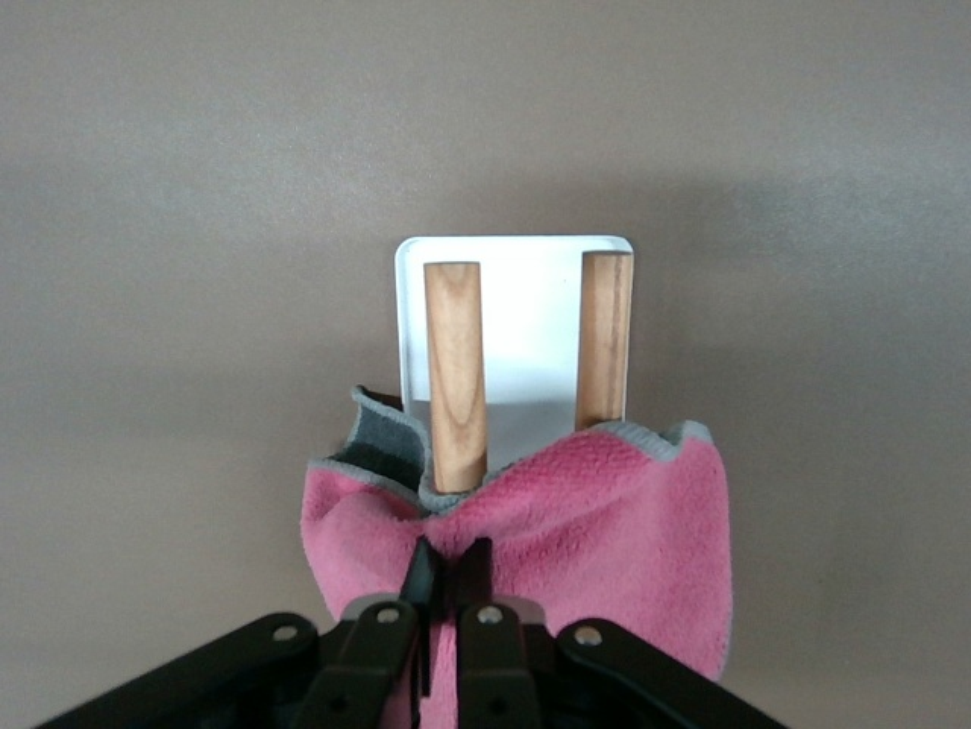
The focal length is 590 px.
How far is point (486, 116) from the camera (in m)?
0.251
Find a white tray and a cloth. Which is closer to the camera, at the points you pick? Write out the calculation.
White tray: at (531, 272), depth ≈ 26.3 cm
Cloth: at (604, 524), depth ≈ 16.3 cm
Compare the depths: 16.3 < 26.3
Answer: cloth
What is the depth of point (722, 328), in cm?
27.5
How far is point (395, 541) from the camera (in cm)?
16.3
